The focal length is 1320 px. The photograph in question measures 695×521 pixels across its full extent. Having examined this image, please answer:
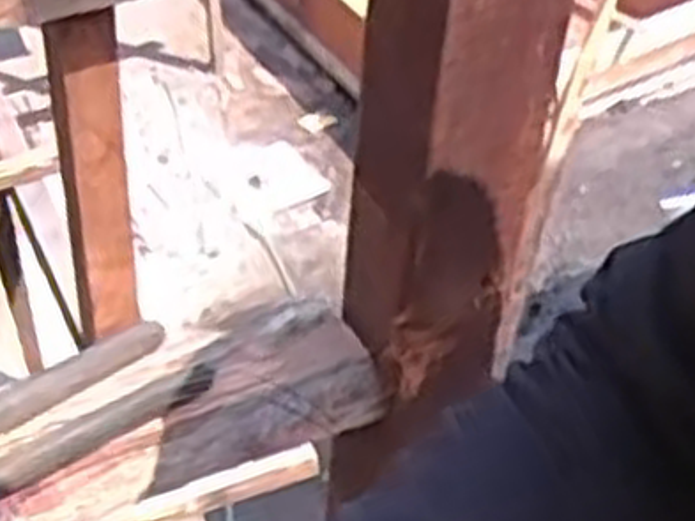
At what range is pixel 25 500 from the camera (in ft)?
1.751

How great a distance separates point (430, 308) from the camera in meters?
0.542

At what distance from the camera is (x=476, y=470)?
0.376m

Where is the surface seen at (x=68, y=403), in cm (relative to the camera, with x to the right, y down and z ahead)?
(-12.1, 6.2, 55.7)

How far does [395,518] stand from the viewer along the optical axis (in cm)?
37.0

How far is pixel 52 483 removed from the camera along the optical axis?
1.758 ft

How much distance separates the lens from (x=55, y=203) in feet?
6.603

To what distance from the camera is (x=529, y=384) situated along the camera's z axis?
15.56 inches

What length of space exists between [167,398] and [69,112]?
0.641 m

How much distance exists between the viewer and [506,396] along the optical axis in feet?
1.294

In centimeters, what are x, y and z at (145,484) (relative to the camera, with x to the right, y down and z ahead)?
(-8.7, 9.7, 55.5)

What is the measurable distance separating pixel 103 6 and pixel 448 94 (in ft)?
2.155

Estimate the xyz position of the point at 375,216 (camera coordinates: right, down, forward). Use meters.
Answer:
(0.011, -0.018, 0.553)

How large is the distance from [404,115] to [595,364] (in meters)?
0.156

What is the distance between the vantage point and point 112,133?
119.1 centimetres
